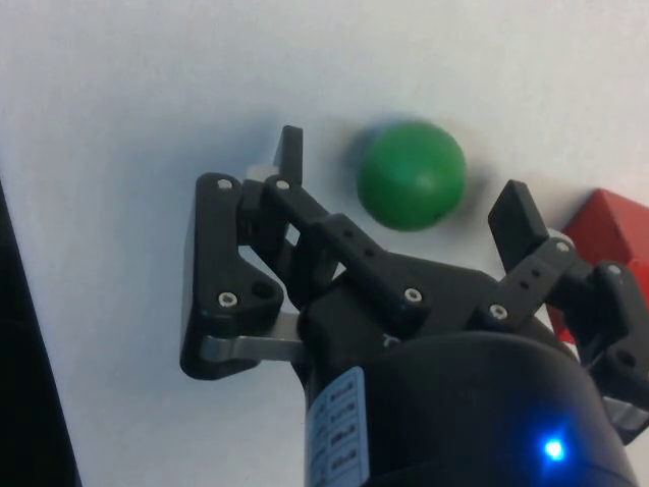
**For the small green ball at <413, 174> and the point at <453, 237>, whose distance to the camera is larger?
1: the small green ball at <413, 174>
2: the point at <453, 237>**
2: the point at <453, 237>

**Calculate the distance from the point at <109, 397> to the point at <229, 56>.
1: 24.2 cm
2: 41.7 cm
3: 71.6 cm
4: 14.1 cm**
1: 24.2 cm

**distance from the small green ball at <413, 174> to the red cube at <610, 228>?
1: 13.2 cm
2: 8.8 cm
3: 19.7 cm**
2: 8.8 cm

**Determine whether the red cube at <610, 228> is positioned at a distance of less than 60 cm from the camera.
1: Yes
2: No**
1: Yes

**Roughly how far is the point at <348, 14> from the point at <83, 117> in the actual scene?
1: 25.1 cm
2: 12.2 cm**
2: 12.2 cm

